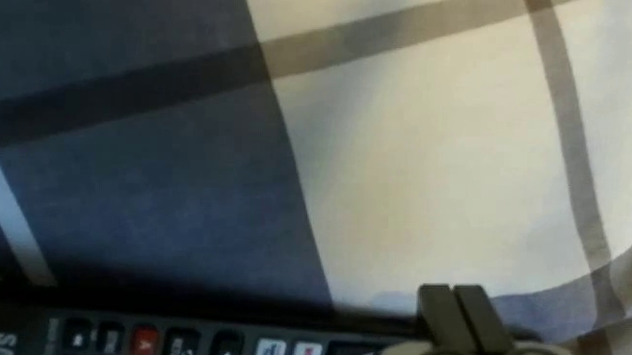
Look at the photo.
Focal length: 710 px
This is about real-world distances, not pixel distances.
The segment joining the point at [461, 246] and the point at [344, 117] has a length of 5 centimetres.
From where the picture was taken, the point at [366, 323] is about 18 centimetres away.
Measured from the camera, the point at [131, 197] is 16 centimetres away.
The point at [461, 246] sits 19 centimetres from the camera.
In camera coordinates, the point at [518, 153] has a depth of 19 centimetres.
